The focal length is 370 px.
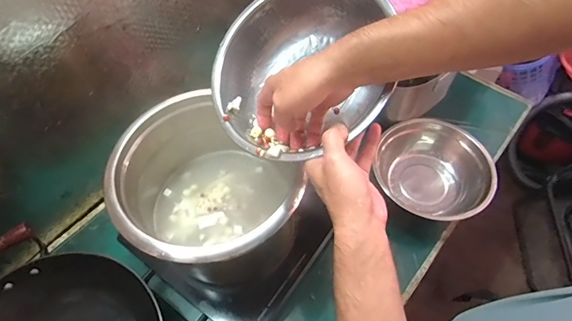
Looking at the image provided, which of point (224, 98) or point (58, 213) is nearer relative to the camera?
point (224, 98)

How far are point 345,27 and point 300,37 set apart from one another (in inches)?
2.60

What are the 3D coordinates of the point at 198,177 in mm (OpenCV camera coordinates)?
(-155, 31, 652)

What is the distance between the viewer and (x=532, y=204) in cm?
186.7

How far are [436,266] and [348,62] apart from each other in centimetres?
148.1

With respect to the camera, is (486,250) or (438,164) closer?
(438,164)

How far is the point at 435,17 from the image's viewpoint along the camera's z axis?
307 mm

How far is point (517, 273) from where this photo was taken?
1.617 metres

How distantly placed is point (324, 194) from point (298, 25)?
0.256 meters

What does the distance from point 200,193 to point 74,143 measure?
273 millimetres

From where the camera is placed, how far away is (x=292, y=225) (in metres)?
0.671

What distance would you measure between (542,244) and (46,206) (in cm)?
191.2

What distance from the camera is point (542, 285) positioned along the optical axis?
5.349 ft

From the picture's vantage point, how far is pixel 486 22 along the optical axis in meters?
0.291

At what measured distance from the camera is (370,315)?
0.335 m

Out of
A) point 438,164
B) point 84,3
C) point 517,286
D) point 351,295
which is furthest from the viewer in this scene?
point 517,286

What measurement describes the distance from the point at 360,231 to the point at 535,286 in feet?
5.513

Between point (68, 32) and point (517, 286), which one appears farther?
point (517, 286)

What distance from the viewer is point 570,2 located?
0.260m

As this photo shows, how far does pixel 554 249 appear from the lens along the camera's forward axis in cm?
166.5

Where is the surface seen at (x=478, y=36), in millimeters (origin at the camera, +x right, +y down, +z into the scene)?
(154, -100, 298)

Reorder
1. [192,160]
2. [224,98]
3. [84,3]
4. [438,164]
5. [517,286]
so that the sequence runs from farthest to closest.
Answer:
1. [517,286]
2. [438,164]
3. [192,160]
4. [84,3]
5. [224,98]

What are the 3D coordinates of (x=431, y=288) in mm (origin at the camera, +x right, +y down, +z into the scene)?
(597, 528, 1525)
